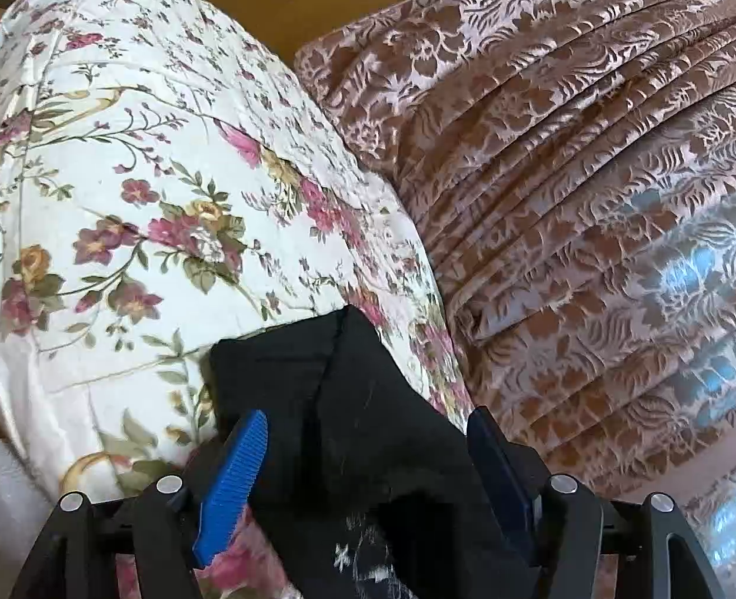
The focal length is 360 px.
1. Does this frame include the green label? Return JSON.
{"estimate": false}
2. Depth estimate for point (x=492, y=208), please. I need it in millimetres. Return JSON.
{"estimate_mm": 586}
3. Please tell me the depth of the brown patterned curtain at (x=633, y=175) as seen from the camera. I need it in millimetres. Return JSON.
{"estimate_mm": 457}
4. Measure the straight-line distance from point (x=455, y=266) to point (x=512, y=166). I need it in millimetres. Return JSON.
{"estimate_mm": 204}
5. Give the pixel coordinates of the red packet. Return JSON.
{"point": null}
